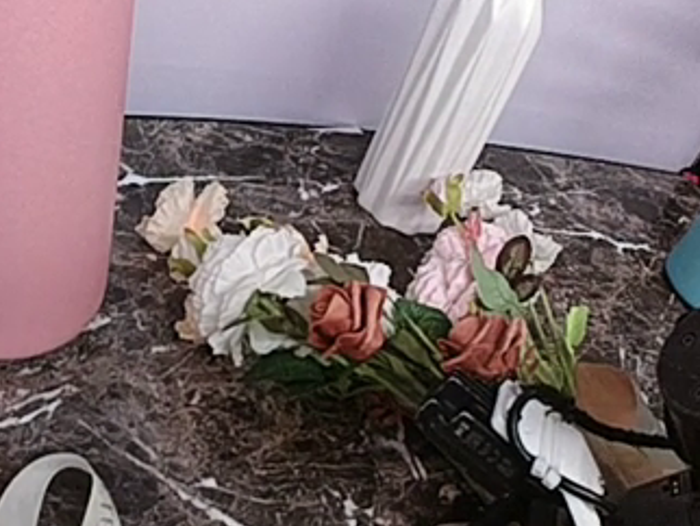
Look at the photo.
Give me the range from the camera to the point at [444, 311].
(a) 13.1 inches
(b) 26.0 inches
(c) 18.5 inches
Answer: c
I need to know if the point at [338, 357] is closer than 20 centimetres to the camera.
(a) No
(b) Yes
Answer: a
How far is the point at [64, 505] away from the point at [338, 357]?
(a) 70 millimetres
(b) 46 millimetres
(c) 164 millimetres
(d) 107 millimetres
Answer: c
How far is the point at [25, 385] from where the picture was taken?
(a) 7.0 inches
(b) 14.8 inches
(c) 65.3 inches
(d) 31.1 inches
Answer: b
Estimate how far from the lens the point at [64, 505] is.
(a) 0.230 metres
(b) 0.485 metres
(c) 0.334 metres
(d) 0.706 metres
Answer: c
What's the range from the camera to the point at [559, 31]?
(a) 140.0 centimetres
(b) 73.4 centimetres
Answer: b
